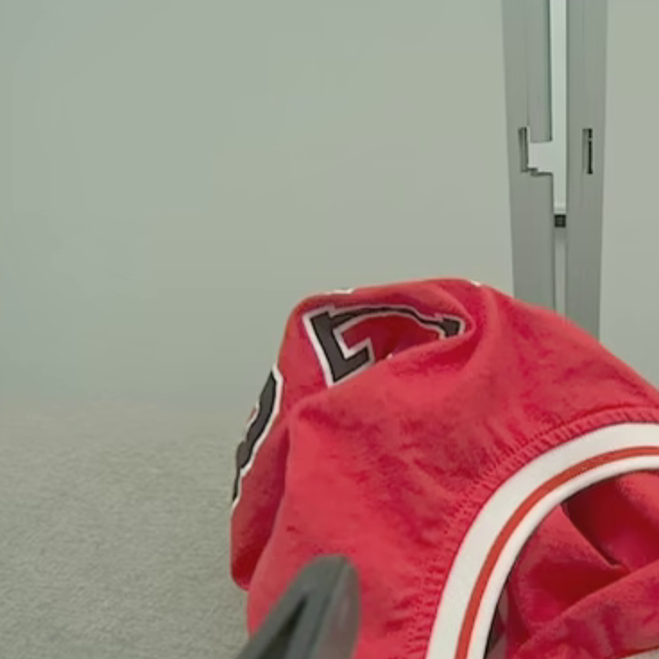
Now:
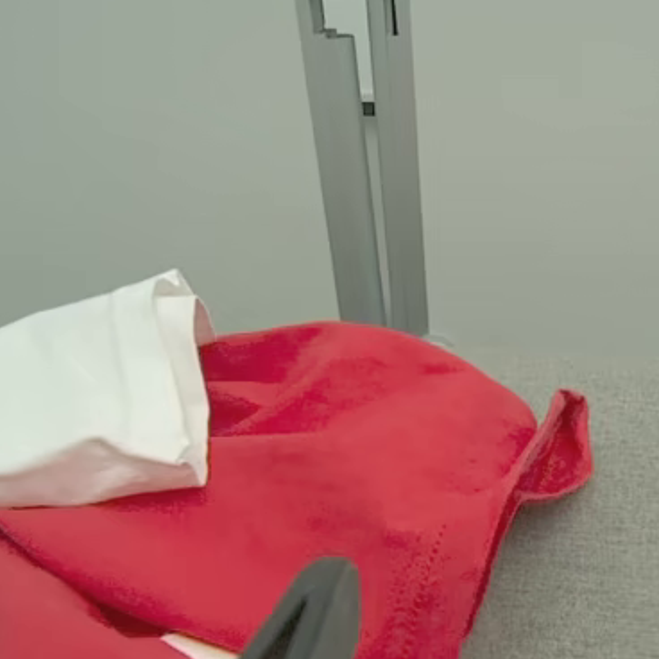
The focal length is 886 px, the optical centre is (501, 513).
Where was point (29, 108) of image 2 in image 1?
[273, 225]
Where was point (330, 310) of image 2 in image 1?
hidden
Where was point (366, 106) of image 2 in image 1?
[557, 218]
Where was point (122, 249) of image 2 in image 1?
hidden
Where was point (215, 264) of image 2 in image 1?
hidden
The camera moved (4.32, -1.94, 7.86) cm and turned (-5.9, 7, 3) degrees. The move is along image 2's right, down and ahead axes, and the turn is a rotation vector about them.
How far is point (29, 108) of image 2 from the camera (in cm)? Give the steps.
Same point in image 1: (273, 225)
Lens distortion: too large to triangulate
Estimated depth ≈ 67.8 cm
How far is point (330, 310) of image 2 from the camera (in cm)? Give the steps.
Same point in image 1: hidden, so can't triangulate
Estimated depth ≈ 74.4 cm
